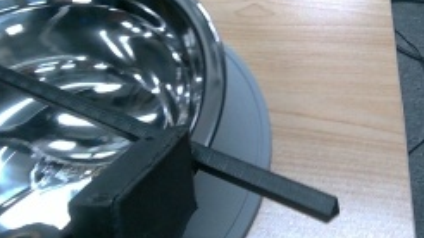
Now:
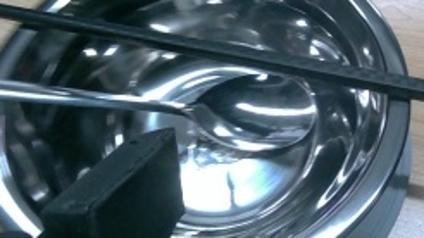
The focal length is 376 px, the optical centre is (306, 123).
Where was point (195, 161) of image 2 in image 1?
[38, 185]
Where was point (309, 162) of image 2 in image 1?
hidden
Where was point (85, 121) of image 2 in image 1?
out of view
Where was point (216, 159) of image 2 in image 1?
[61, 179]
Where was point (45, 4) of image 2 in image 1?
out of view
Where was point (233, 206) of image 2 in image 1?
hidden
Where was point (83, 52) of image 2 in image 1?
out of view
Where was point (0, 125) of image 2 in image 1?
out of view
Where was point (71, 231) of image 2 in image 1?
on the gripper
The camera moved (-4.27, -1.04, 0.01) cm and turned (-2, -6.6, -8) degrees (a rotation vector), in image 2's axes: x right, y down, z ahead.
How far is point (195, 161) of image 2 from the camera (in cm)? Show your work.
Match in image 1: (38, 185)
Lens distortion: small
Corrected for the turn = (38, 185) rotated by (2, 6.6, 8) degrees = (95, 136)
Parallax in x = 95 - 195 = -100 px
Pixels from centre = 95 - 306 = -211 px
Depth = (focal length * move right - pixels from centre * move ahead) / parallax = (376 * (-4.27) - (-211) * 0.01) / (-100) = (-1605.52 - (-2.11)) / (-100) = -1603.41 / (-100) = 16.0 cm
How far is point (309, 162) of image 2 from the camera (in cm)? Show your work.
Match in image 1: hidden, so can't triangulate
Depth: about 14.9 cm
